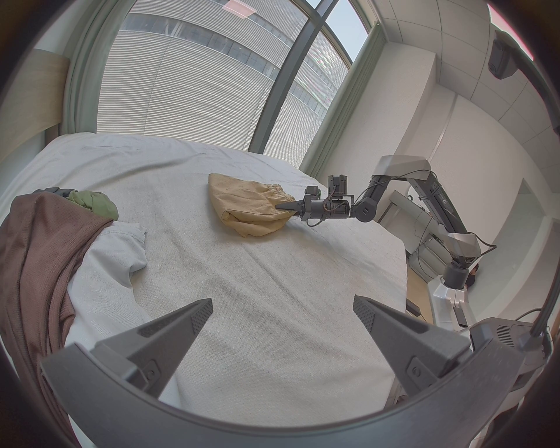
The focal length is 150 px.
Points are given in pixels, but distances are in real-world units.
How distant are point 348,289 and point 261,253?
0.226 metres

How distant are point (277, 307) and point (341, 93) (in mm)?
2195

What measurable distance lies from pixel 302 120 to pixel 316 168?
0.669 meters

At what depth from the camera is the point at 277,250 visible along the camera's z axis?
344mm

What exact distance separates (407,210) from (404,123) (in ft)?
3.925

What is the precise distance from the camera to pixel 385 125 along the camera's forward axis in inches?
57.69

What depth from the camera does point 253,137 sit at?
1.377 metres

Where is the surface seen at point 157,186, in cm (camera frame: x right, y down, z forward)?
(-33.2, -10.2, 33.4)

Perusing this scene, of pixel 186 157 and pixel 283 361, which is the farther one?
pixel 186 157

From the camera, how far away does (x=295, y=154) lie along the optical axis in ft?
5.910

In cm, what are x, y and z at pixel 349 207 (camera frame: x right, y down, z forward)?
(19.0, -4.6, 38.9)

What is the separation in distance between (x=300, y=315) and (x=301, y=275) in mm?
91

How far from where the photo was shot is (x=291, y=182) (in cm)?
88.9

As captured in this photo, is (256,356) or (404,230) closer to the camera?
(256,356)

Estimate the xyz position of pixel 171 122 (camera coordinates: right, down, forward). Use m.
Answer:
(-0.773, -0.733, 0.805)

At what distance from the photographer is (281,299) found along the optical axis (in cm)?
24.3

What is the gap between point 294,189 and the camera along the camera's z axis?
795 mm

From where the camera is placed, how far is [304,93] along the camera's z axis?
127.3 cm

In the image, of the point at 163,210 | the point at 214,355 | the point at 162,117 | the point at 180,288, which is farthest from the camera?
the point at 162,117

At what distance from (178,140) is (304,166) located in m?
1.454

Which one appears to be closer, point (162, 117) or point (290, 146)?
point (162, 117)

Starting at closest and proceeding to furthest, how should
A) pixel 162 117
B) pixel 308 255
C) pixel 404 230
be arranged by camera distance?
pixel 308 255 < pixel 162 117 < pixel 404 230

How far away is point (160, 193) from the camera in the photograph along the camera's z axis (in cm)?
32.0
